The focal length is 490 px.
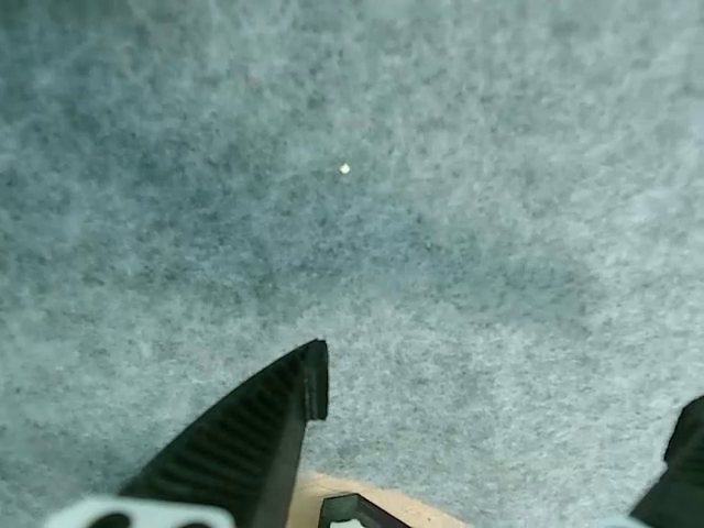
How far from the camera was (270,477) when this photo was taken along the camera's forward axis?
86mm

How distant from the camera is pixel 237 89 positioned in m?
0.103

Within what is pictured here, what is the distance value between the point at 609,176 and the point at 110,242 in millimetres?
118

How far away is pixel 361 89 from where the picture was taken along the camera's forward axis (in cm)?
10.2

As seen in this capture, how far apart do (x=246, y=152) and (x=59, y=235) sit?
0.174 feet

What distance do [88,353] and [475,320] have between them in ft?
0.356

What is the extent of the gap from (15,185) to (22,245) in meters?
0.017

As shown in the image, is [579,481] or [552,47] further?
[579,481]

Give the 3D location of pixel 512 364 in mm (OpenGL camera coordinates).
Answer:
(40, -27, -135)

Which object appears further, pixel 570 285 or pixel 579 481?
pixel 579 481

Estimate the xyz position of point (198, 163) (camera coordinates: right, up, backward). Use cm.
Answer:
(-3.7, 2.3, -11.1)

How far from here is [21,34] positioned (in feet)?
0.324

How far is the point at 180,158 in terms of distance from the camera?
0.111m

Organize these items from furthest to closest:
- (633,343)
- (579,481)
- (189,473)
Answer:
(579,481) → (633,343) → (189,473)

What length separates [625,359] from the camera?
0.135 metres

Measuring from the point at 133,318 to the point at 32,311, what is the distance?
0.090ft

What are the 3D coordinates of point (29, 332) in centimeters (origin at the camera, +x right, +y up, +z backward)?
(-9.3, -1.9, -13.8)

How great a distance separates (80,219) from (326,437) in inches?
3.64

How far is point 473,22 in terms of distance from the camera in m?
0.095

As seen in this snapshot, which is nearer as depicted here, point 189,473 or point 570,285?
point 189,473

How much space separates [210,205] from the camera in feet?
0.382

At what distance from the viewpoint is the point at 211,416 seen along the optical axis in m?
0.096

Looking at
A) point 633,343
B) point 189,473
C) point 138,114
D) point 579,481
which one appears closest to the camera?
point 189,473
